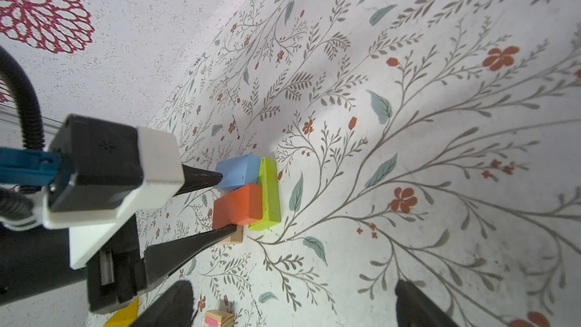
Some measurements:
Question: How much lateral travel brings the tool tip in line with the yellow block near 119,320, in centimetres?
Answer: left by 27.2 centimetres

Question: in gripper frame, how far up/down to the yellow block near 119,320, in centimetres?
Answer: down by 29.1 centimetres

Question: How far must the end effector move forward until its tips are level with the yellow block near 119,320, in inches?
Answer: 6.6 inches

